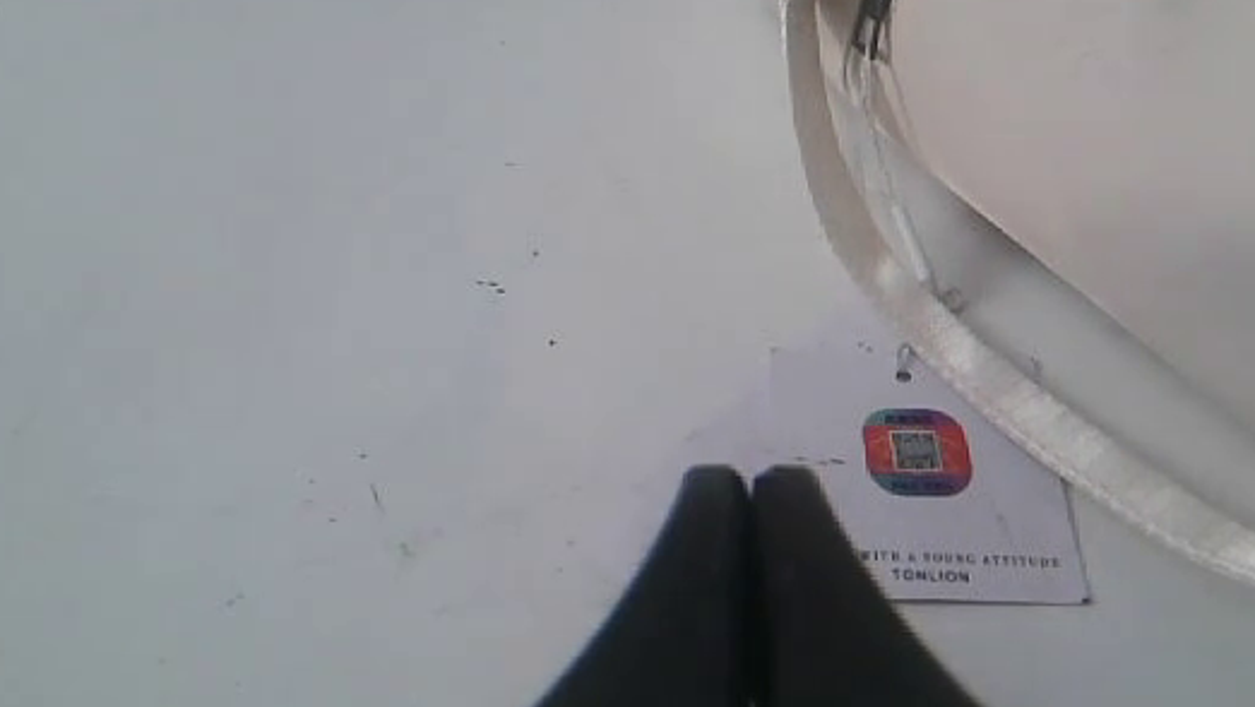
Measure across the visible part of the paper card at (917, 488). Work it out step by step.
True size ≈ 9.0 cm
Edges: (770, 361), (1052, 604)
Size in pixels = √((1052 - 770)² + (604 - 361)²) = 372 px
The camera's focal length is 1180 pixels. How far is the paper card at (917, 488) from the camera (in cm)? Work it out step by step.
Depth = focal length · true size / size in pixels = 1180 · 9.0 / 372 = 28.5 cm
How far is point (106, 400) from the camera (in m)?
0.300
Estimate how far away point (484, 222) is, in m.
0.348
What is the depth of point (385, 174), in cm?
36.4
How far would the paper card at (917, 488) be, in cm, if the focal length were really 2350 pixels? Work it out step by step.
Depth = focal length · true size / size in pixels = 2350 · 9.0 / 372 = 56.9 cm
